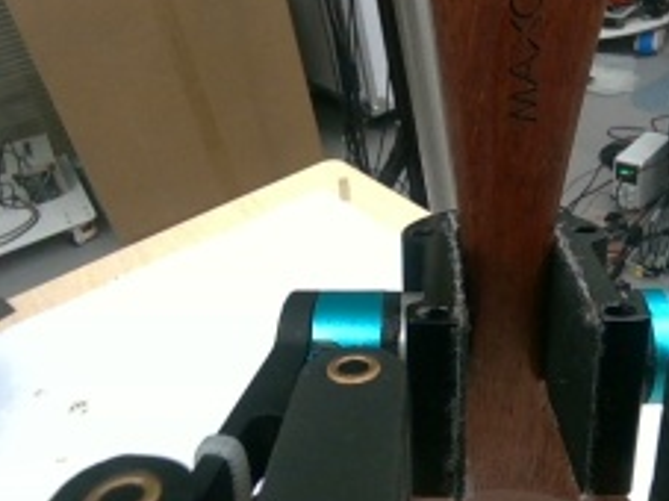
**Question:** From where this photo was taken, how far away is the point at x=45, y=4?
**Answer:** 181.7 cm

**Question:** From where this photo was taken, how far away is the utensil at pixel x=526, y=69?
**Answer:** 7.2 cm

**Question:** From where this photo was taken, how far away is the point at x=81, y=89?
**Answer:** 196.3 cm

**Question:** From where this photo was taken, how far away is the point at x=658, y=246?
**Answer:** 159.9 cm

